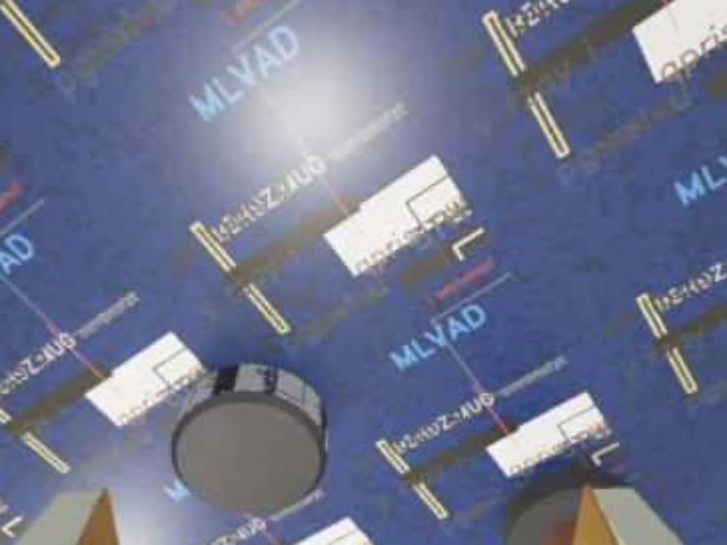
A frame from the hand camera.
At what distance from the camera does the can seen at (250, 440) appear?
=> Approx. 13.5in.
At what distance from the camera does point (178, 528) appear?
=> Approx. 16.2in.
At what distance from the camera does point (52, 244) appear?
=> Approx. 13.0in.
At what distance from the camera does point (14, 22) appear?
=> Approx. 11.4in.
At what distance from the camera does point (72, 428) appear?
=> Approx. 14.8in.
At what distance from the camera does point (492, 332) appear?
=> Approx. 14.2in.
